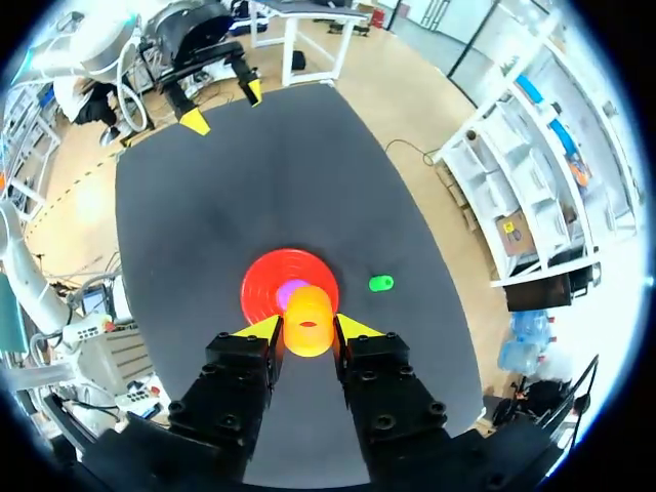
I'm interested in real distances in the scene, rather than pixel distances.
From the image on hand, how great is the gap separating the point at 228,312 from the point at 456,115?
2.688 metres

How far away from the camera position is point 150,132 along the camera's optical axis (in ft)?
4.119

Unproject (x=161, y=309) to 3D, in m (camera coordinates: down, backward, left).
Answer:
(0.136, -0.331, 0.303)

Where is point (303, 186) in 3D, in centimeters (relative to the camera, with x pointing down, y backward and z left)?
(-11.0, -43.6, 2.4)

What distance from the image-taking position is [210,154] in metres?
0.425

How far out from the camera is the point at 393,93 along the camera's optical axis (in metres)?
1.644

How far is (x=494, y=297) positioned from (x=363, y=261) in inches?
62.38

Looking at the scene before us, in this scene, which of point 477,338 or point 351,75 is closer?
point 477,338

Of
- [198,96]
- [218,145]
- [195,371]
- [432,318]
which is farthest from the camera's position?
[198,96]

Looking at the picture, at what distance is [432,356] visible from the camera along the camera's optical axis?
38.2 cm

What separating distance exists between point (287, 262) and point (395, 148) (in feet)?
4.688

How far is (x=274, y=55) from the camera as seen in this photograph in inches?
63.92

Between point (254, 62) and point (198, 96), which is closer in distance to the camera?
point (198, 96)

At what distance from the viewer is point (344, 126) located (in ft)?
1.626

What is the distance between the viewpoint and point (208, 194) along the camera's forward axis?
40.2 cm

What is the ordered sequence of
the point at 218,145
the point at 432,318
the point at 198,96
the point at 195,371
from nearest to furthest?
the point at 195,371, the point at 432,318, the point at 218,145, the point at 198,96

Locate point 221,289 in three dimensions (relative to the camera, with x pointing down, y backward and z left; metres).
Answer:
(0.091, -0.361, 0.170)

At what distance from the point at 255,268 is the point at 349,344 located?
301 millimetres

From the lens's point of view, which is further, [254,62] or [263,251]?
[254,62]

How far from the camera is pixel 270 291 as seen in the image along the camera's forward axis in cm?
35.1

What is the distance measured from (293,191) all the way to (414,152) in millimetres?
1418

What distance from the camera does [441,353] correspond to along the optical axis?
386 millimetres

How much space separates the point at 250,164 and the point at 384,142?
1314 millimetres
